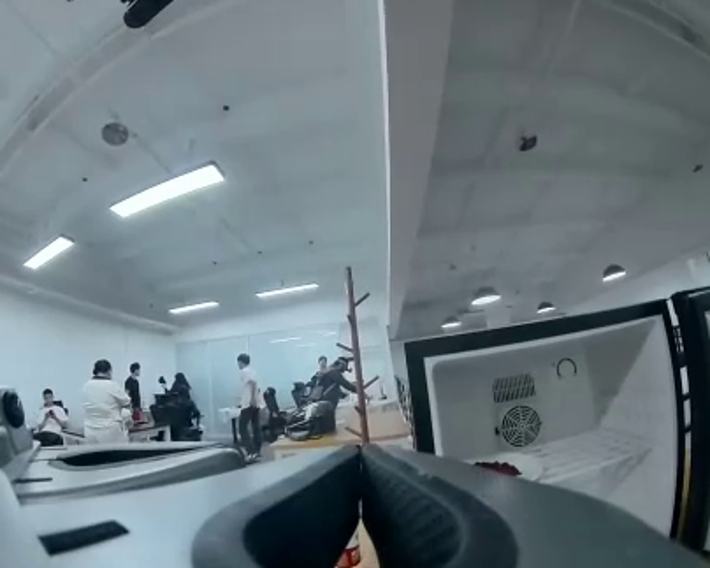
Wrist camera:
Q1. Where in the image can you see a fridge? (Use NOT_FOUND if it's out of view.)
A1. (x=573, y=398)

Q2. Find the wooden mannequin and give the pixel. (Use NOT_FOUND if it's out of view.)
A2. NOT_FOUND

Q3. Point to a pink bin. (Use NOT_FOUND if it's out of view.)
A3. NOT_FOUND

